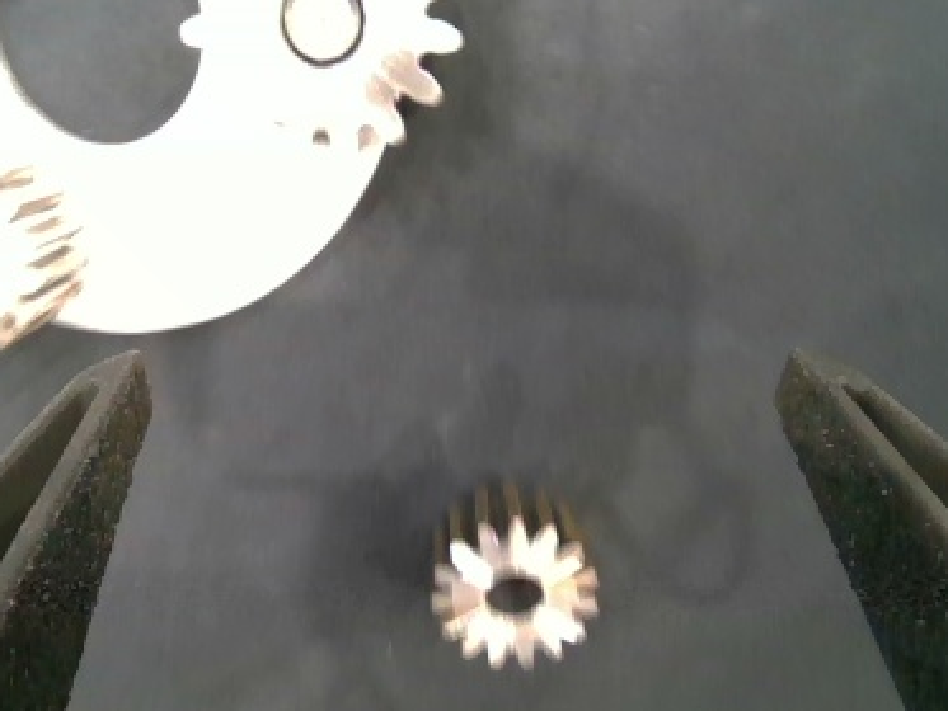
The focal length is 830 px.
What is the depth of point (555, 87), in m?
0.188
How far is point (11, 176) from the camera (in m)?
0.189
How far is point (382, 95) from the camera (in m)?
0.160
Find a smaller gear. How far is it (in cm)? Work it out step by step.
Position in the image: (514, 592)
Endpoints: (514, 491), (514, 653)
Size in the image = 653 - 491 = 162 px
Physical size: about 4.3 cm
Depth = focal length * physical size / size in the image = 830 * 4.3 / 162 = 22.0 cm
